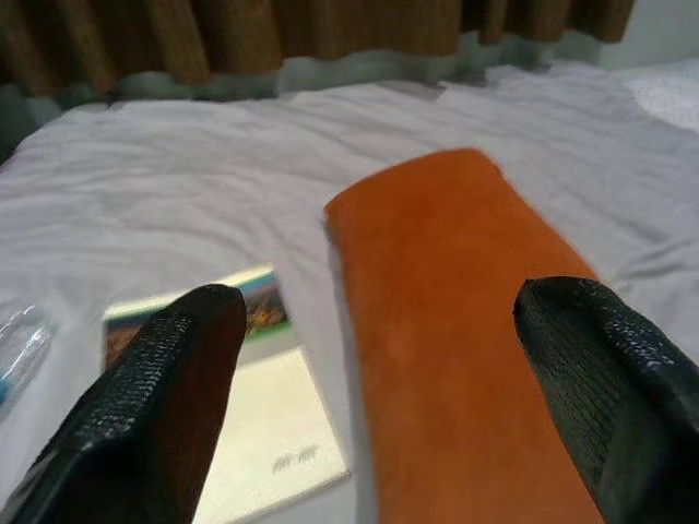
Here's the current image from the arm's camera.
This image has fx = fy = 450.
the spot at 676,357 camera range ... 0.063 meters
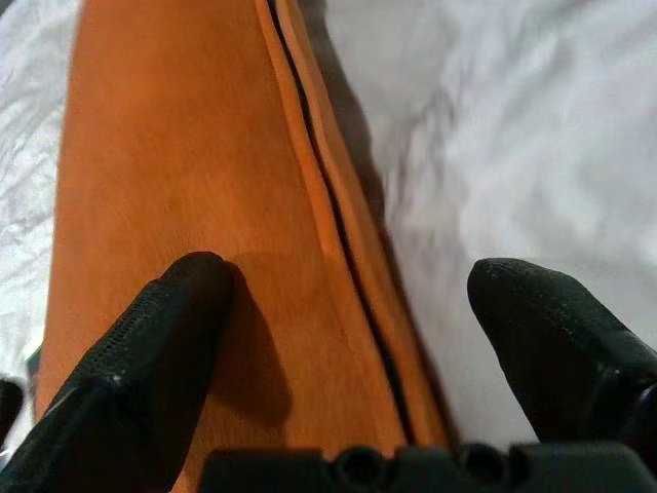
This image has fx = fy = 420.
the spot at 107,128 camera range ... 0.145 meters
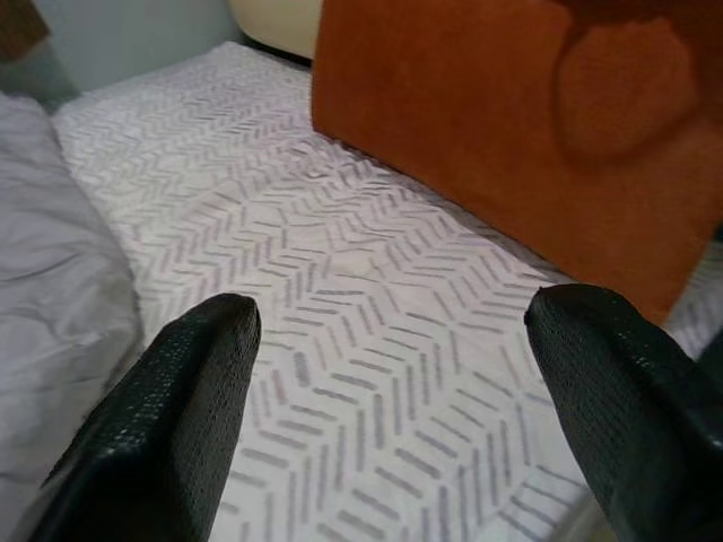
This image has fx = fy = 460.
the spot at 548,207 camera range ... 0.353 meters
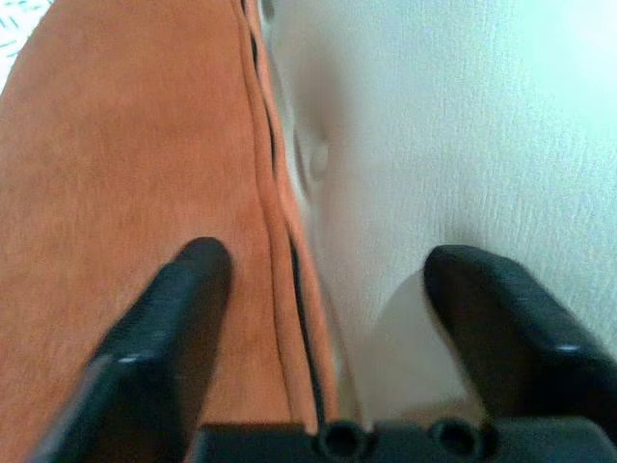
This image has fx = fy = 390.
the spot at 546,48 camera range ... 0.104 meters
